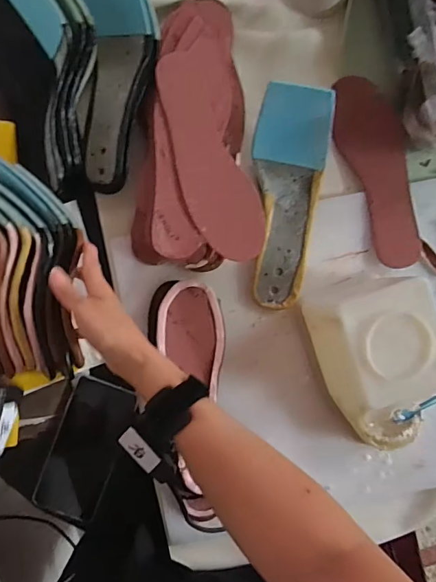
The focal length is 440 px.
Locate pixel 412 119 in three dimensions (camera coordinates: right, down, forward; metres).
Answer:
(0.224, -0.198, 0.544)

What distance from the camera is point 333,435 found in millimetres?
540

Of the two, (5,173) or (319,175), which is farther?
(319,175)

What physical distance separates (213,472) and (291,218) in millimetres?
311

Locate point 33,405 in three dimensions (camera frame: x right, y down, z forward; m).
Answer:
(-0.217, 0.134, 0.487)

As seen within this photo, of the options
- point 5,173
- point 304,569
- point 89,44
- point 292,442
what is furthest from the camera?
point 292,442

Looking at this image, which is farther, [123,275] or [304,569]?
[123,275]

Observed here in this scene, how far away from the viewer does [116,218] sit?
1.672 feet

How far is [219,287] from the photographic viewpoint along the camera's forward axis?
0.519 metres

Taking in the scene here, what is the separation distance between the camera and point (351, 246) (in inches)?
21.64

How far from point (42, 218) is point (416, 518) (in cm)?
56.8

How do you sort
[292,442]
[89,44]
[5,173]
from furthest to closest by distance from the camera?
[292,442]
[89,44]
[5,173]

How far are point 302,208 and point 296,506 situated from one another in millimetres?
336

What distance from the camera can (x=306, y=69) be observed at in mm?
561

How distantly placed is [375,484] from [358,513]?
1.61 inches

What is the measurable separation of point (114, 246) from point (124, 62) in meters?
0.205

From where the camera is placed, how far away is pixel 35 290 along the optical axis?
1.450 ft

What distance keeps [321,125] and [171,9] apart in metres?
0.216

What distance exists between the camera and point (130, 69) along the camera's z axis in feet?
1.613

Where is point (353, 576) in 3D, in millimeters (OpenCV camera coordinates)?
(86, 184, 283)

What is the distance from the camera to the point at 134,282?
50.7 centimetres

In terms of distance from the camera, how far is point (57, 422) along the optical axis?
1.624 feet

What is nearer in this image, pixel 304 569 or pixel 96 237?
pixel 304 569
